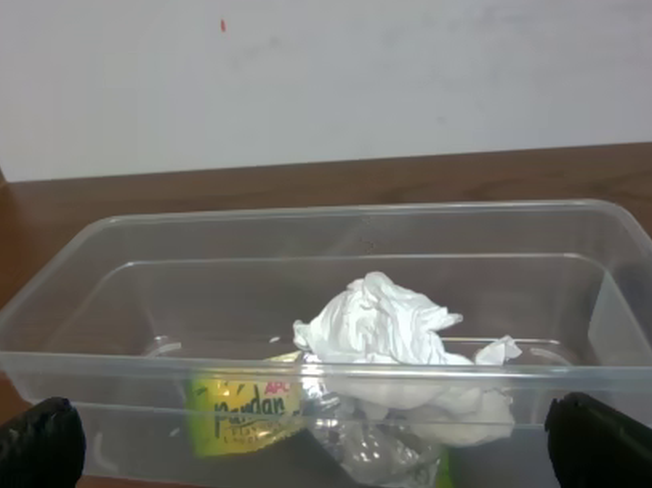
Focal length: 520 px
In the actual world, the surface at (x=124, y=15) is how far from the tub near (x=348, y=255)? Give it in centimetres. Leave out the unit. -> 43.1
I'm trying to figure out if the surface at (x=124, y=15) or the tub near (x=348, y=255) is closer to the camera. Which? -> tub near (x=348, y=255)
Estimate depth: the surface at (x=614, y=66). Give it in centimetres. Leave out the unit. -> 53.2
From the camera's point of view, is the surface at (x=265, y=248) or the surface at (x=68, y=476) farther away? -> surface at (x=265, y=248)
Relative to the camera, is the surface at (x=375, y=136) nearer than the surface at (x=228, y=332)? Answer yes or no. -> No
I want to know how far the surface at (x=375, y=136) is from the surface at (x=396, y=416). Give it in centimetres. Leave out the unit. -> 40.8
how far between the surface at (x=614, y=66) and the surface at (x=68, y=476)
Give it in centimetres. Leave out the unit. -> 59.9
